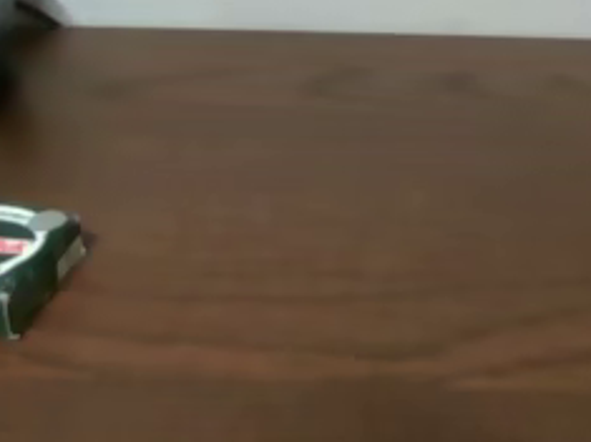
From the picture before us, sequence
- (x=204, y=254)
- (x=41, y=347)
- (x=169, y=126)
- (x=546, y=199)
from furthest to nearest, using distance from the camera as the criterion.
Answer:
(x=169, y=126) > (x=546, y=199) > (x=204, y=254) > (x=41, y=347)

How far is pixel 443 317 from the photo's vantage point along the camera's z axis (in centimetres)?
35.3

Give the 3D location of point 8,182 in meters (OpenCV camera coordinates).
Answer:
(-0.152, -0.021, 0.436)

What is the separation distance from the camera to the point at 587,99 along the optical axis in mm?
519

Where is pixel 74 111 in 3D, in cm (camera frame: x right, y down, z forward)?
(-13.6, -6.8, 50.0)

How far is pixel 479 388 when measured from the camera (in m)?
0.320

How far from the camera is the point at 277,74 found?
54.6 cm

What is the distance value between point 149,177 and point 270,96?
0.113 metres

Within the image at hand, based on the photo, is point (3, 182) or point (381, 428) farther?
point (3, 182)

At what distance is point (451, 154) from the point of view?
46.4 cm

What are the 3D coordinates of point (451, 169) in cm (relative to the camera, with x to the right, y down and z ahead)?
(8.6, -2.9, 44.9)

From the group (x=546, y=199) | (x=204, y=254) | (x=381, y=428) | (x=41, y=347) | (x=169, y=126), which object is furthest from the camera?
(x=169, y=126)

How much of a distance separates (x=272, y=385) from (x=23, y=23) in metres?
0.410

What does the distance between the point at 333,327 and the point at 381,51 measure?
29.0cm

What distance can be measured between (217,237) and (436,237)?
0.106 meters

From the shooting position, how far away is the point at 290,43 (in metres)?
0.586

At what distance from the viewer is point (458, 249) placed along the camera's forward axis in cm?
39.1

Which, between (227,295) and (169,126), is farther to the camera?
(169,126)

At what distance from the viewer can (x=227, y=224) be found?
15.95 inches

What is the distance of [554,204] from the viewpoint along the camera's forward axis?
422mm

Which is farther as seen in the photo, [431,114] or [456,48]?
[456,48]

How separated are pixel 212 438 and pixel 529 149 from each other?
0.264 meters

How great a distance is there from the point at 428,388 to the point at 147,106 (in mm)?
273
